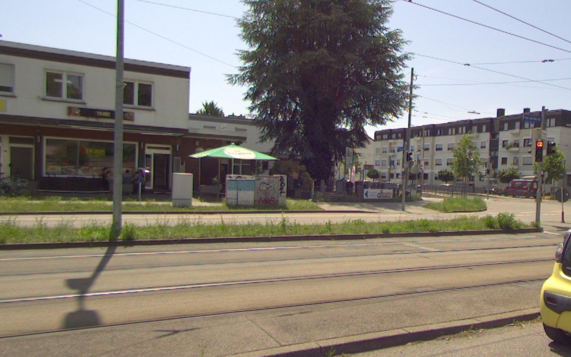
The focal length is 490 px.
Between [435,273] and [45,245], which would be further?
[45,245]

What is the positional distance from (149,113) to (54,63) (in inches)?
186

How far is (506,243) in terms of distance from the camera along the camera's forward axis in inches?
455

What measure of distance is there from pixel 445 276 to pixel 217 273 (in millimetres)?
3536

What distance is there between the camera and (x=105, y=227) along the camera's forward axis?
10533mm

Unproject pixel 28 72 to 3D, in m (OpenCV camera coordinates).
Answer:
(-12.04, -4.81, 25.24)

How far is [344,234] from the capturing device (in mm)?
12205

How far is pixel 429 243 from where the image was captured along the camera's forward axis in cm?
1115

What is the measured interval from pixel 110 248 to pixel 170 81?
63.9 ft

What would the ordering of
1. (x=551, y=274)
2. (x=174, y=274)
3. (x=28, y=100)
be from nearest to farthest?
(x=551, y=274) < (x=174, y=274) < (x=28, y=100)

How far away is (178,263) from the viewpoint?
8.18 metres

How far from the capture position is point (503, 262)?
342 inches

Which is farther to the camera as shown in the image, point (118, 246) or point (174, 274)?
point (118, 246)

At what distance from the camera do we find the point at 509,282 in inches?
272

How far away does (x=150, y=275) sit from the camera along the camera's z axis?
7166 mm

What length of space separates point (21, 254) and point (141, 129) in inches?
740

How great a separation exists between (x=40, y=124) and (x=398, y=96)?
26007 millimetres

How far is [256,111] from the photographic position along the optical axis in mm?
37526

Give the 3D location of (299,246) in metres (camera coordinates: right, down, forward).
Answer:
(0.31, 1.39, 10.30)

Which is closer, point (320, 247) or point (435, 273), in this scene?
point (435, 273)

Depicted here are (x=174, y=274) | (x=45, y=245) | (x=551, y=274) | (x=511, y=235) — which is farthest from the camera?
(x=511, y=235)

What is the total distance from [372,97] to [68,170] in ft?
64.7

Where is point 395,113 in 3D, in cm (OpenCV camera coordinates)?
(942, -537, 4113)
